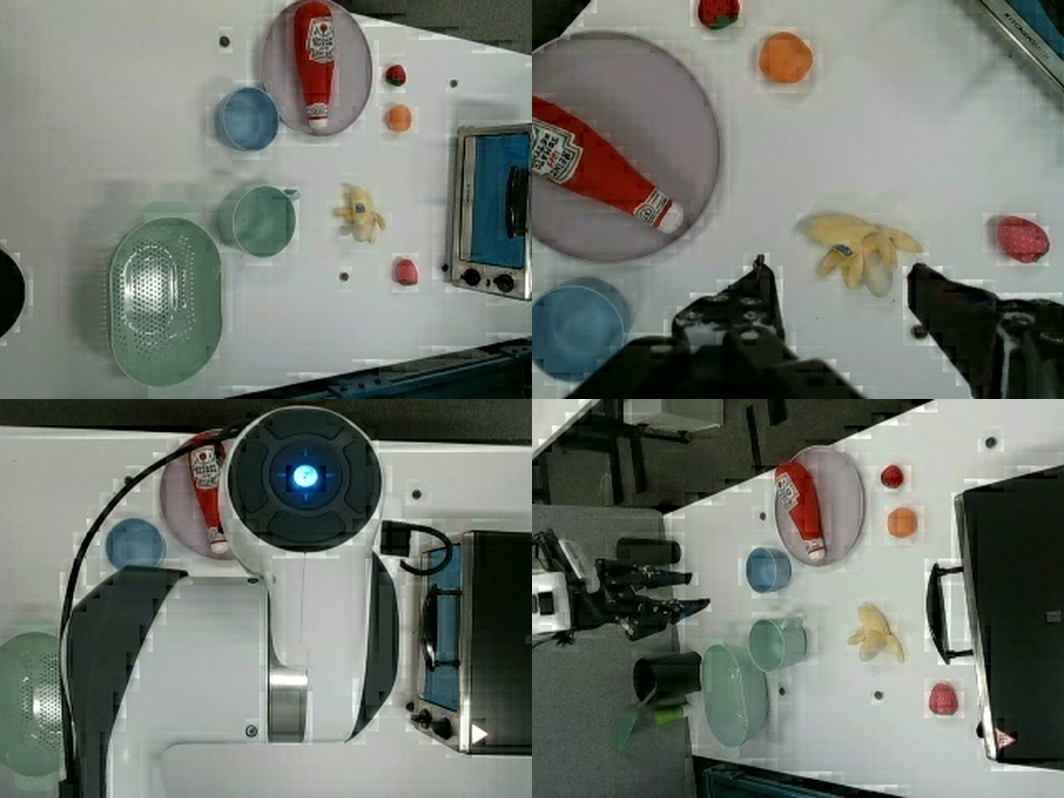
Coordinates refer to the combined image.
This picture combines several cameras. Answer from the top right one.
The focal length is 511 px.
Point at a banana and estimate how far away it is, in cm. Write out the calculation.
Location: (855, 242)
Edge pixels: (846, 285), (865, 222)
Span in pixels = √((865 - 846)² + (285 - 222)²) = 66 px
Actual span ≈ 7.5 cm
Depth = focal length · actual span / span in pixels = 511 · 7.5 / 66 = 58.1 cm
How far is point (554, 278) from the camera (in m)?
0.584
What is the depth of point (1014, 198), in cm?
58.6
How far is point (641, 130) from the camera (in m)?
0.579
